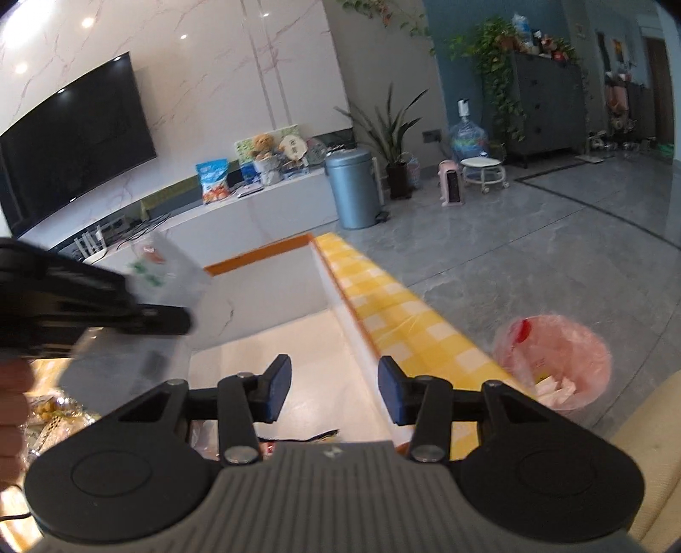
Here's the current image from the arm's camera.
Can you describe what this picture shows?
A gripper's black jaws point at an open white box on a checked tablecloth, in a living room with a wall-mounted television, plants and a grey tiled floor.
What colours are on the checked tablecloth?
Yellow and white
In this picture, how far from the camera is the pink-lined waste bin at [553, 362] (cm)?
~49 cm
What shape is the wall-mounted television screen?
Rectangular
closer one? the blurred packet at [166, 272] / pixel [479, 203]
the blurred packet at [166, 272]
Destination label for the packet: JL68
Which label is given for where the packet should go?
JL68
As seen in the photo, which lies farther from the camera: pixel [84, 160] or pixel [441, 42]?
pixel [441, 42]
